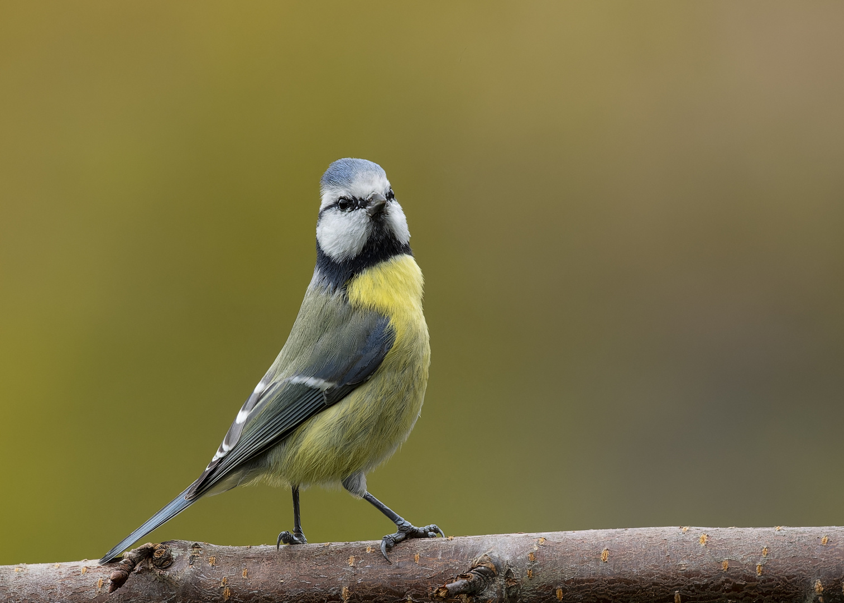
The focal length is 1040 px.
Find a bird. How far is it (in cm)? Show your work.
Position in the image: (333, 364)
Edges: (276, 546), (384, 171)
Span in pixels = √((384 - 276)² + (546 - 171)²) = 390 px
Physical span ≈ 9.3 cm
Depth = focal length · physical span / span in pixels = 1040 · 9.3 / 390 = 24.8 cm
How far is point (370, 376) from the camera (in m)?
0.244
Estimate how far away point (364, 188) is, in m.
0.249
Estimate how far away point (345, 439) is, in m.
0.239
